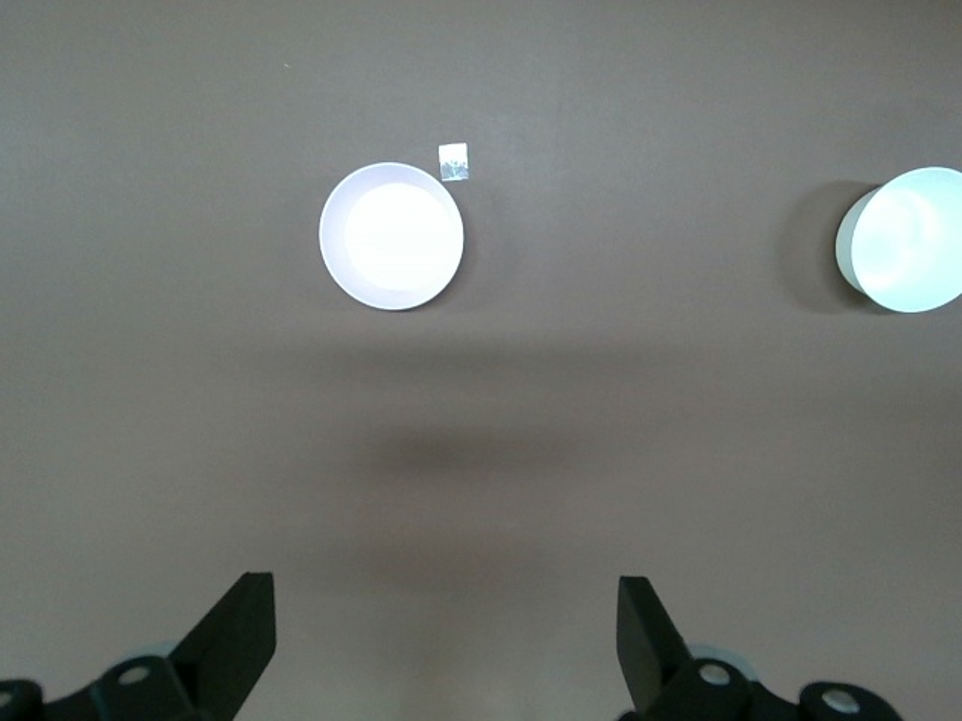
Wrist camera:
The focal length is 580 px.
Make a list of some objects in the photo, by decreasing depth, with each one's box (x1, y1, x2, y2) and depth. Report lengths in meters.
white bowl: [319, 162, 463, 311], 0.521 m
white bowl: [836, 167, 962, 312], 0.518 m

